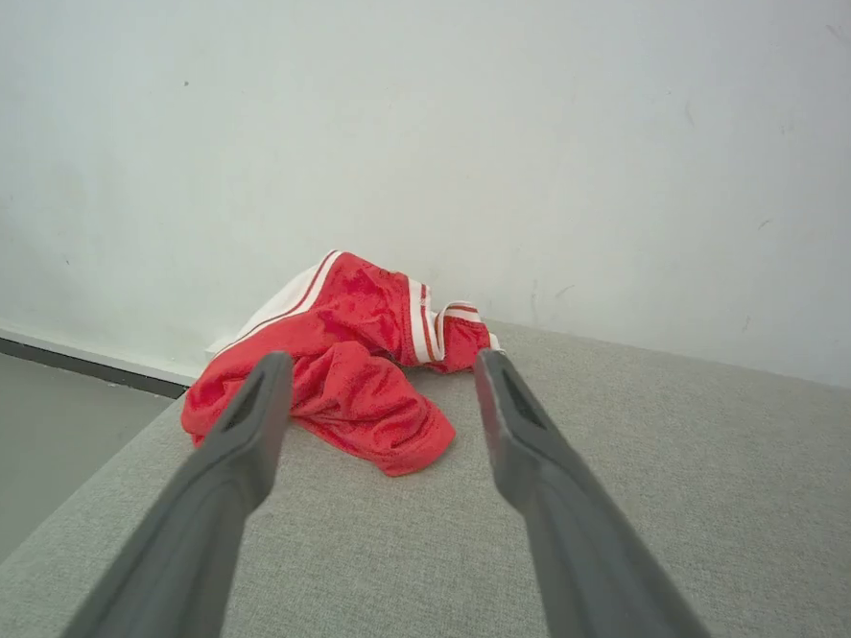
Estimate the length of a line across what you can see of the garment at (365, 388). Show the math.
Real span ≈ 18.3 cm
Edges: (240, 331), (455, 430)
Span in the image = √((455 - 240)² + (430 - 331)²) = 237 px
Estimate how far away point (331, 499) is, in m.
0.29
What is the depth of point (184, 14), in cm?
62.5
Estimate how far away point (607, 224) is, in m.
0.59
